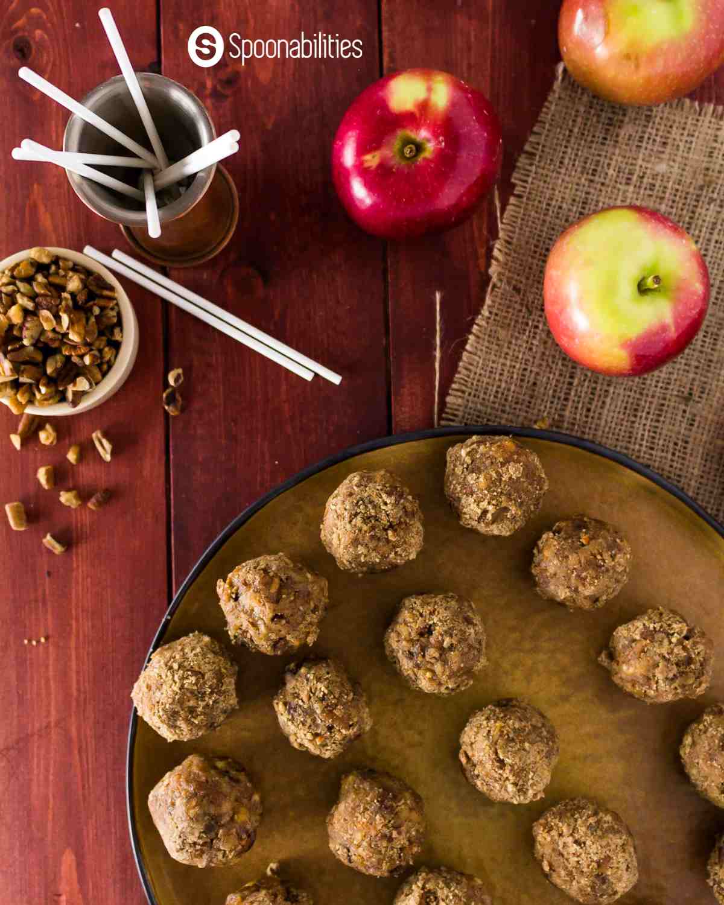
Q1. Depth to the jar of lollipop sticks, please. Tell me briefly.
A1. 507 millimetres, roughly.

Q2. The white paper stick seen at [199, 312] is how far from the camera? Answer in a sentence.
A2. Its depth is about 570 millimetres.

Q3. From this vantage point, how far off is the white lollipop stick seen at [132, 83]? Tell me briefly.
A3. Maybe 497 millimetres.

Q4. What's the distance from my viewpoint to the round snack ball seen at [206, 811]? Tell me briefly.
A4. Depth: 510 millimetres.

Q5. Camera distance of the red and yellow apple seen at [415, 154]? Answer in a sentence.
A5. It's about 529 millimetres away.

